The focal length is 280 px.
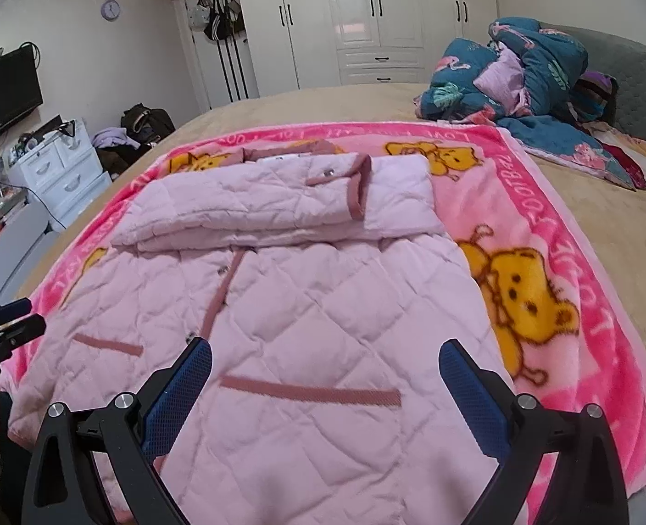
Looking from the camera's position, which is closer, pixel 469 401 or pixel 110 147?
pixel 469 401

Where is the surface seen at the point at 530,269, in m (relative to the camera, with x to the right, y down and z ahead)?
(0.250, 0.008, 0.273)

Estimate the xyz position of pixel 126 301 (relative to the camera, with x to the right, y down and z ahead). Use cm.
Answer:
(-25.5, 5.1, 29.9)

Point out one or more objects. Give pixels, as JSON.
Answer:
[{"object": "round clock", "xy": [111, 9]}]

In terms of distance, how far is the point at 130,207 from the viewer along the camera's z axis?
1.429 feet

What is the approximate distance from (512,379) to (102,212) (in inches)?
34.63

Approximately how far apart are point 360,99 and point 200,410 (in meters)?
1.286

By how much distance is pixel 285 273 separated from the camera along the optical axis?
30.3 centimetres

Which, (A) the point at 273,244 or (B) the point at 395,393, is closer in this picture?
(B) the point at 395,393

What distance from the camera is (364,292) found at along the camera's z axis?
0.265m

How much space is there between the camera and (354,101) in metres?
1.096

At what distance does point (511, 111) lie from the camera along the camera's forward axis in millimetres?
681

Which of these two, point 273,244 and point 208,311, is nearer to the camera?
point 208,311

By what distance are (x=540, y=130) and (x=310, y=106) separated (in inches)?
36.43

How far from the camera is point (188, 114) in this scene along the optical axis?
278.0 centimetres

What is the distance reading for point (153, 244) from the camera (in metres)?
0.367

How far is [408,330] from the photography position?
22.2cm

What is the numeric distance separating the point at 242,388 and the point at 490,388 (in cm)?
18.7
